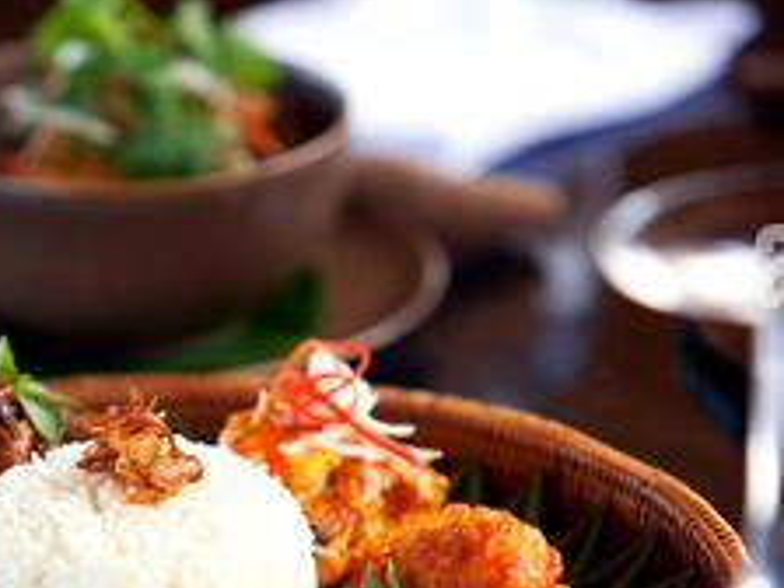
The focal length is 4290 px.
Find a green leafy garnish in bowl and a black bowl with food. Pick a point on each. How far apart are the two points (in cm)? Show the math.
Green leafy garnish in bowl: at (138, 92), depth ≈ 142.7 cm
Black bowl with food: at (117, 169), depth ≈ 142.0 cm
Gap in the image plane ≈ 2.7 cm
Depth gap = 142.7 − 142.0 = 0.7 cm
Total distance = √(gap in the image plane² + depth gap²) = √(2.7² + 0.7²) = 2.8 cm
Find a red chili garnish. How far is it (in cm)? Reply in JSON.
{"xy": [330, 397], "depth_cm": 116.0}
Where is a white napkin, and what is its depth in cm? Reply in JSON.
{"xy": [498, 54], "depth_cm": 160.5}
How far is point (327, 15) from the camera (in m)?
1.662
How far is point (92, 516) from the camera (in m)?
1.115
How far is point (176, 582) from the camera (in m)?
1.107
